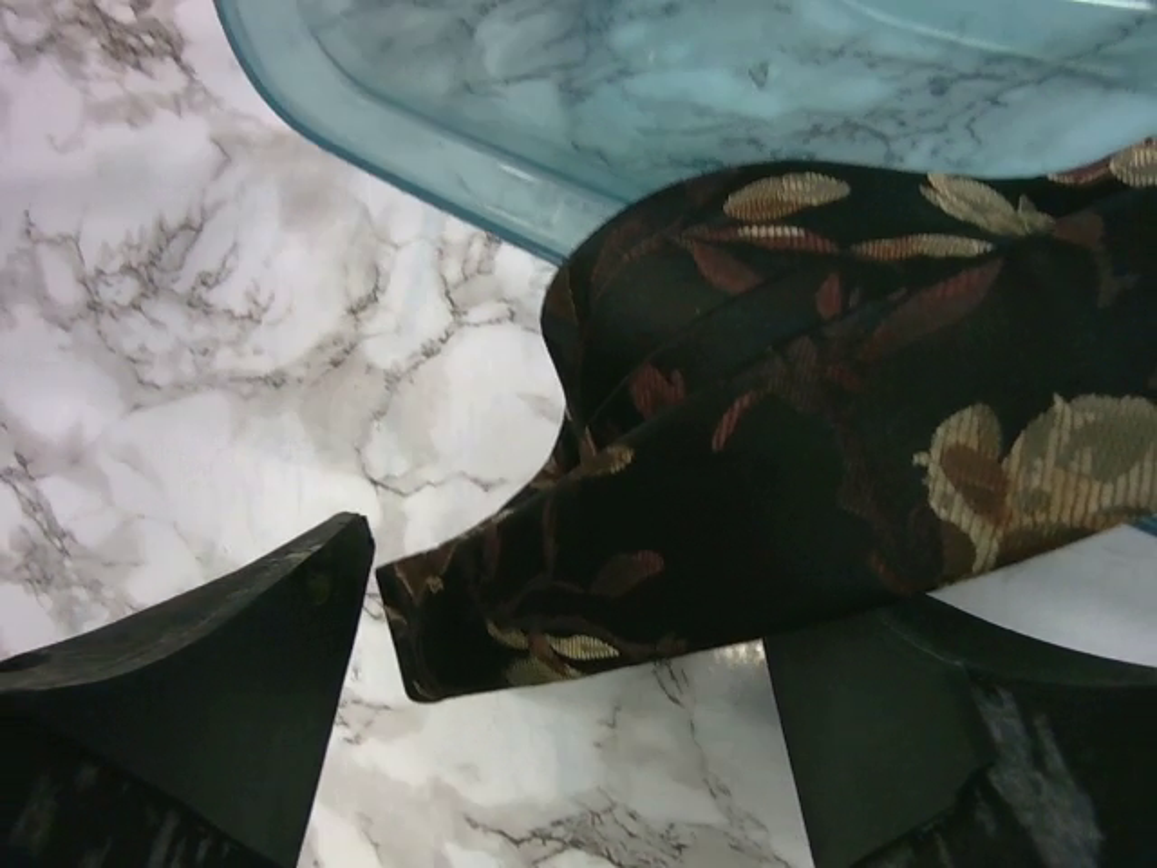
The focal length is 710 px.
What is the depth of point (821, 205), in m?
0.094
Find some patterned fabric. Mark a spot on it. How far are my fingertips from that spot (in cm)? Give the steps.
Where the fingertips would meet: at (554, 531), depth ≈ 14.9 cm
Patterned fabric: at (861, 387), depth ≈ 7.7 cm
Ahead = object depth − fingertip depth = 7.7 − 14.9 = -7.2 cm
Right of the fingertips ≈ 3.6 cm
Down from the fingertips ≈ -2.5 cm
Total distance = √(ahead² + right² + down²) = √((-7.2)² + 3.6² + (-2.5)²) = 8.4 cm
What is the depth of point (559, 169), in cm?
20.0
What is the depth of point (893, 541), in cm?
7.5
